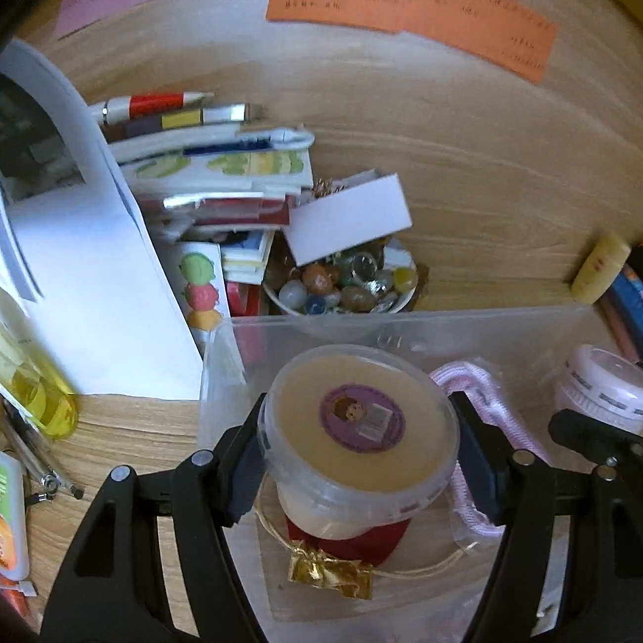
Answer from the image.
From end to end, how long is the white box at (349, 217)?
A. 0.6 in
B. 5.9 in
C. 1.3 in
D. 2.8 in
D
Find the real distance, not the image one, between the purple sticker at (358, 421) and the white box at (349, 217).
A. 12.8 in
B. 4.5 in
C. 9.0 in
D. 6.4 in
B
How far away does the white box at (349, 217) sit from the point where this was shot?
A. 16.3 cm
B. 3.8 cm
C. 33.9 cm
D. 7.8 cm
A
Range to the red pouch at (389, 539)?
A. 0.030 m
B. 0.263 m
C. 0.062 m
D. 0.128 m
D
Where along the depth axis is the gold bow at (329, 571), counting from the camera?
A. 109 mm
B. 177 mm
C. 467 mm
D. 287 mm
A
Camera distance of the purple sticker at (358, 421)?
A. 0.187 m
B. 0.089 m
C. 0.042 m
B
